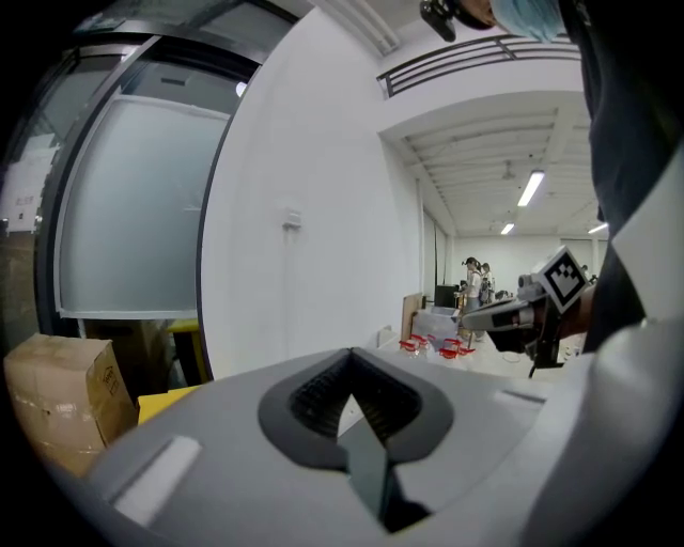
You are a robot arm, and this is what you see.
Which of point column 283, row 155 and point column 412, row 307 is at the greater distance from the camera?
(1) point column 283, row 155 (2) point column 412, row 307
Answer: (2)
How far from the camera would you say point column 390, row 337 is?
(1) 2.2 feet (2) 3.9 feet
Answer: (2)
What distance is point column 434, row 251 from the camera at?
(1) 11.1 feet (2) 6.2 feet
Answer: (1)
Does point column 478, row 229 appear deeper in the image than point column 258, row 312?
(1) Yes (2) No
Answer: (1)
